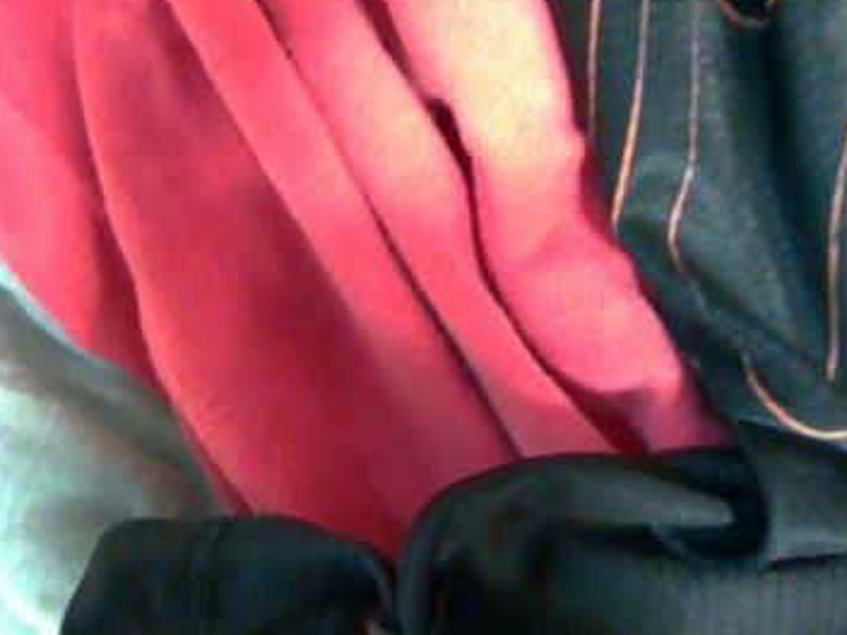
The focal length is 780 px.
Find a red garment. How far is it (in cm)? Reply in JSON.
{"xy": [237, 119], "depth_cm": 10.8}
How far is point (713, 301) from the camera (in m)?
0.095
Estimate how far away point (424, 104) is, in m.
0.104
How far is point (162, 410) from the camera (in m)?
0.127
